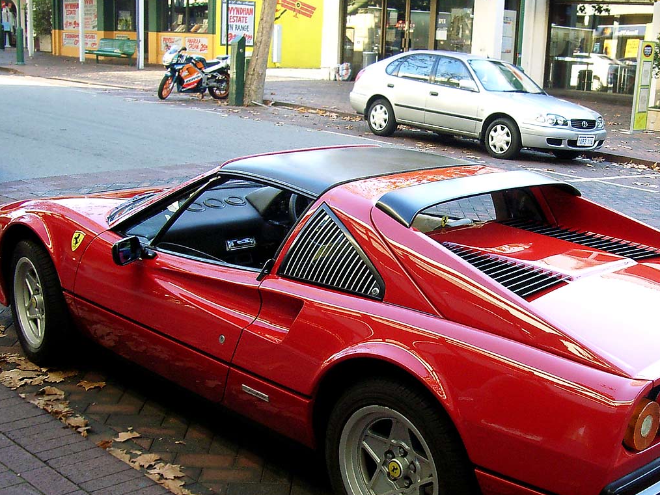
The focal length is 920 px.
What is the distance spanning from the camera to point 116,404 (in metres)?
4.82

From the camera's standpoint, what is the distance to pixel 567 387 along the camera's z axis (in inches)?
113

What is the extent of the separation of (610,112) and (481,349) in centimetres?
2098

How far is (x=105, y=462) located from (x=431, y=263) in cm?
179

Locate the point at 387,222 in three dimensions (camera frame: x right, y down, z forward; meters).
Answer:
(0.23, -0.10, 3.60)

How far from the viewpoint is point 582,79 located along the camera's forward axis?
85.1ft

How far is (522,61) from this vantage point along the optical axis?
25.9 metres

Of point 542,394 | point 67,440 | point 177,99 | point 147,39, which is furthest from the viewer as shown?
point 147,39

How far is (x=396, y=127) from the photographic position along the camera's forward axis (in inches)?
676

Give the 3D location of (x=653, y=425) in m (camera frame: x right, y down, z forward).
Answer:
(1.03, 0.57, 2.86)

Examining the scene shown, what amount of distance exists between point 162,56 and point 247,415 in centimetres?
3139

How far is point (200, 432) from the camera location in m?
4.52

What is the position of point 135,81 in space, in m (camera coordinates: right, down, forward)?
(-5.54, -4.75, 26.93)

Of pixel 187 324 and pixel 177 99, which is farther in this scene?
pixel 177 99

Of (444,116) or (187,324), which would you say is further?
(444,116)

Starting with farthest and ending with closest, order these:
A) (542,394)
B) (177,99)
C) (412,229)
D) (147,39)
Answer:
1. (147,39)
2. (177,99)
3. (412,229)
4. (542,394)

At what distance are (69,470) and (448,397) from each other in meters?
1.85

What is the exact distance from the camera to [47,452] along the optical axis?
13.8ft

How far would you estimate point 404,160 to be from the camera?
4.49 meters

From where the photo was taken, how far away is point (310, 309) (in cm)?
362

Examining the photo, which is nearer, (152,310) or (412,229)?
(412,229)

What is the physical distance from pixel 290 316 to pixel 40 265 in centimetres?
197

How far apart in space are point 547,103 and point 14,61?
79.2 feet
